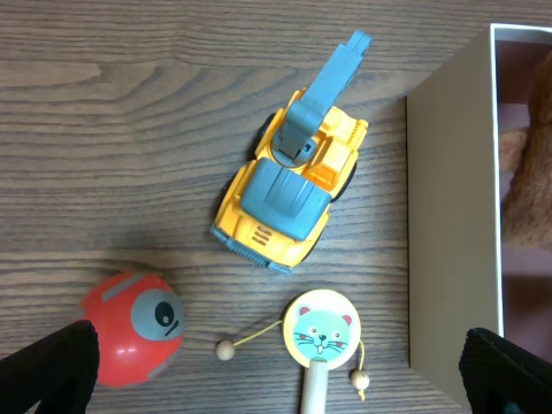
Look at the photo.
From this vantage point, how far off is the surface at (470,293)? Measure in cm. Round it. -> Maybe 19 centimeters.
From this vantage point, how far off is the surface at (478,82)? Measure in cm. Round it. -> Maybe 19 centimeters.
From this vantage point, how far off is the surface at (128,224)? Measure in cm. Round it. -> Maybe 24 centimeters.
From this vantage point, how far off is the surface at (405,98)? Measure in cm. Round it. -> Maybe 27 centimeters.
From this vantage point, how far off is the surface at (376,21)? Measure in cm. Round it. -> Maybe 27 centimeters.
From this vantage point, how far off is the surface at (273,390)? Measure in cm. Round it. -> Maybe 24 centimeters.
